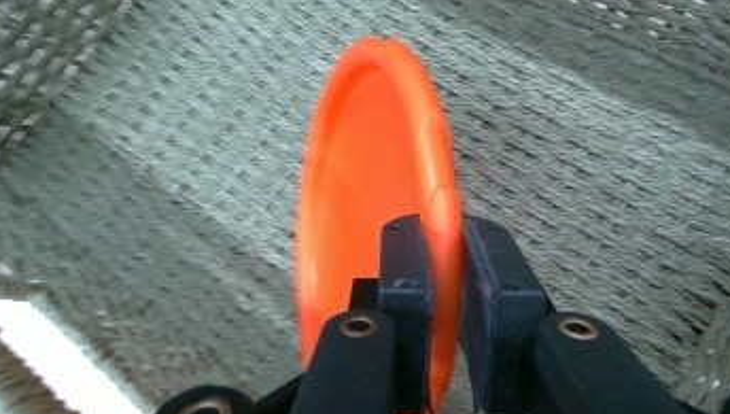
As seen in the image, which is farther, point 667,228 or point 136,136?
point 136,136

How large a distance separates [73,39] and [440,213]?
297 millimetres

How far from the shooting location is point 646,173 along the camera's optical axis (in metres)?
0.21

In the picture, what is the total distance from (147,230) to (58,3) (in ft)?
0.46

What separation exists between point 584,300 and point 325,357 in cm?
17.3

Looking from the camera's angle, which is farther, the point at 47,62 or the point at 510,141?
the point at 47,62

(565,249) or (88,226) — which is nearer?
(565,249)

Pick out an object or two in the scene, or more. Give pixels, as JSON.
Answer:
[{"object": "orange plate", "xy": [370, 187]}]

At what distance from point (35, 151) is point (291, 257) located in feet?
0.61

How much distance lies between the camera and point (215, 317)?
0.24m

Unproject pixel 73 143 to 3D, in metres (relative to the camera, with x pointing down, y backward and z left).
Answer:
(-0.039, -0.295, 0.179)

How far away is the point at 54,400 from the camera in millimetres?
136

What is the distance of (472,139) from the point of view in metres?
0.23

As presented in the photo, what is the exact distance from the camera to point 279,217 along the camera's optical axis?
249 mm

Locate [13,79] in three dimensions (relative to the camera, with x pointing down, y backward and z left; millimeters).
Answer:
(-73, -280, 202)

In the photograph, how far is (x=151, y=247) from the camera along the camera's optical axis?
0.26 metres

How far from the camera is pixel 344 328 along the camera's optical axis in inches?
2.76

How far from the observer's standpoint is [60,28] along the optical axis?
0.28 m
